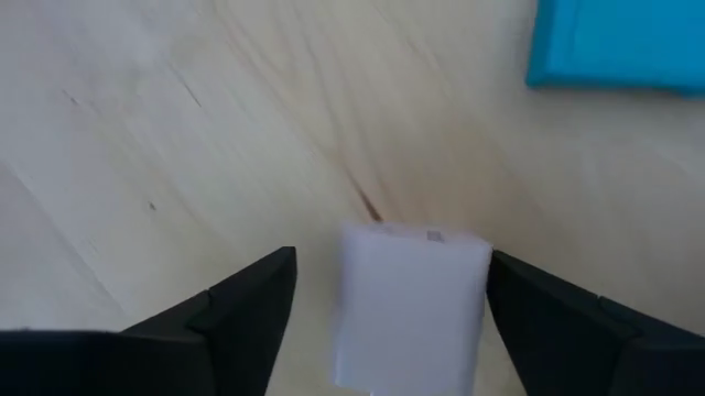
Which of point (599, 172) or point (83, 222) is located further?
point (83, 222)

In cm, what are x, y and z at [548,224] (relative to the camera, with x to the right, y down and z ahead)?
(6.0, 0.7, 11.1)

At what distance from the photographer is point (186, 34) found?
11.8 centimetres

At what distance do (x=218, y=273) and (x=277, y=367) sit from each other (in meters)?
0.040

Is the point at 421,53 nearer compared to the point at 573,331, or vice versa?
the point at 573,331

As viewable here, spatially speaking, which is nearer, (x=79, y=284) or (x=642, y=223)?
(x=642, y=223)

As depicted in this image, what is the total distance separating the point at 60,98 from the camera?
126 millimetres

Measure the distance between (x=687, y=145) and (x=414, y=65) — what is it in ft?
0.276

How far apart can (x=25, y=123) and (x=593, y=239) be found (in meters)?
0.199

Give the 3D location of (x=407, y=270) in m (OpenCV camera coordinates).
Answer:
(0.013, 0.017, 0.089)

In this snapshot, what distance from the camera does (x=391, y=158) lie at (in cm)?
11.5

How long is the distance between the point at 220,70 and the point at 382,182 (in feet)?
0.215

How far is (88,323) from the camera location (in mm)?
134

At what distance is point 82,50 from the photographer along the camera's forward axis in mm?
123

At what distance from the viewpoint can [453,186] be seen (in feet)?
0.371

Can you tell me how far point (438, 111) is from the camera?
111 millimetres

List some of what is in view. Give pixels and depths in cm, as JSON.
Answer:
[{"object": "small lavender-white block", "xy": [410, 303], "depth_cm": 8.9}]

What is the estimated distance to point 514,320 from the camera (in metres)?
0.088
